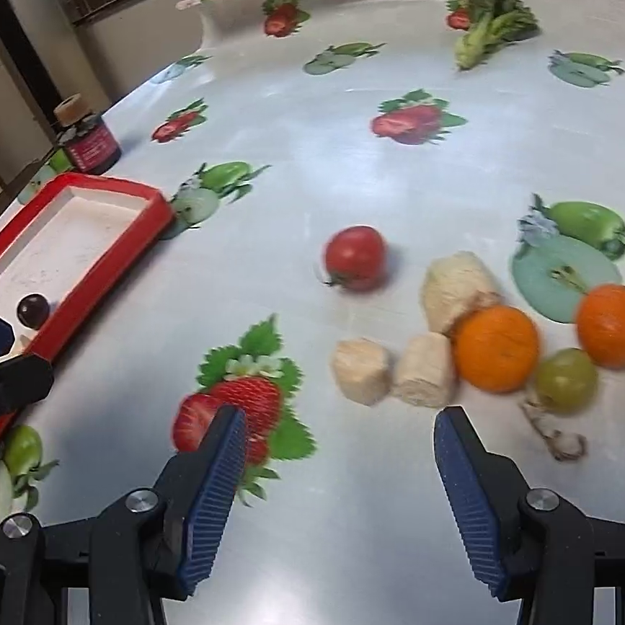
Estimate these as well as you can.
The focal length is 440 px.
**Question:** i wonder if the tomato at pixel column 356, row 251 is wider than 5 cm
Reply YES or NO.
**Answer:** NO

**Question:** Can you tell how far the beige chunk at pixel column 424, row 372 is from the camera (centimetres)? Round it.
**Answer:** roughly 17 cm

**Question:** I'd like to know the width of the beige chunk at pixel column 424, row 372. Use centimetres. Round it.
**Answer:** roughly 2 cm

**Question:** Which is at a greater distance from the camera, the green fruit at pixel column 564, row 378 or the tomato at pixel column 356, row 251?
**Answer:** the tomato

